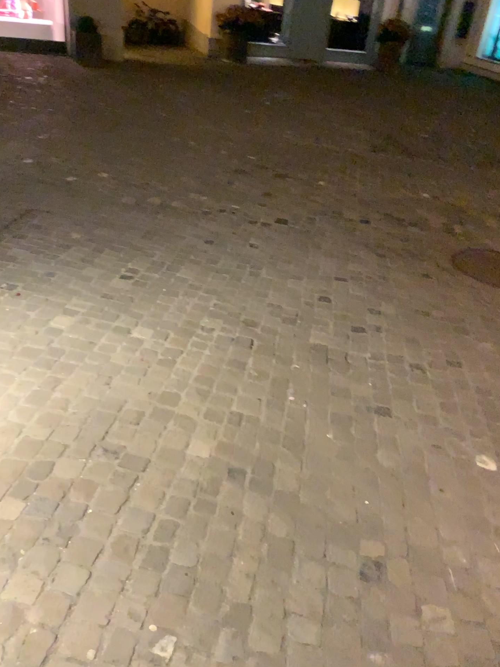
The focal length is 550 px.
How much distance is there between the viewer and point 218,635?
58.8 inches

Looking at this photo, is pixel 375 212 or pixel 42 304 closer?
pixel 42 304

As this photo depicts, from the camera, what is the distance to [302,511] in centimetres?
195

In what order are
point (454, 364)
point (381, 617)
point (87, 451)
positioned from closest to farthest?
point (381, 617) < point (87, 451) < point (454, 364)

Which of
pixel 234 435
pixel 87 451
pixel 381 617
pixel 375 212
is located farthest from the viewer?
pixel 375 212

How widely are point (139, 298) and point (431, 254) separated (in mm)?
2390

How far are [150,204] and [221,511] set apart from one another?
315cm

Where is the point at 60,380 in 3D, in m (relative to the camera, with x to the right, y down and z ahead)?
(-0.83, 0.21, 2.44)

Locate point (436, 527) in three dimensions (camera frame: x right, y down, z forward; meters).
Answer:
(0.66, 0.68, 1.97)

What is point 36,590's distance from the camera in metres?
1.57

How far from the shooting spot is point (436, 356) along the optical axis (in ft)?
9.80

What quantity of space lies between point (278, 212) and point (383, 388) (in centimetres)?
234

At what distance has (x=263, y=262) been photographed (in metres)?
3.81

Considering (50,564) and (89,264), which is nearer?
(50,564)

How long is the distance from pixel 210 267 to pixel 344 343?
1.13 meters

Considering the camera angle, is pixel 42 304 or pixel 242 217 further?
pixel 242 217

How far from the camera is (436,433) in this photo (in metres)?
2.42

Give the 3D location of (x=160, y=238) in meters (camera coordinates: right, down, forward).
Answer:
(-0.64, -0.68, 3.96)

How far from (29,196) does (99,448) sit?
115 inches

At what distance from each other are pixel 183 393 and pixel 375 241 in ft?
8.29

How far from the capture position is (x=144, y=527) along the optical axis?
1.81 meters

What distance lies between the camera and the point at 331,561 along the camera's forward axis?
5.86 ft

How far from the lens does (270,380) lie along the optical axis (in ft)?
8.59
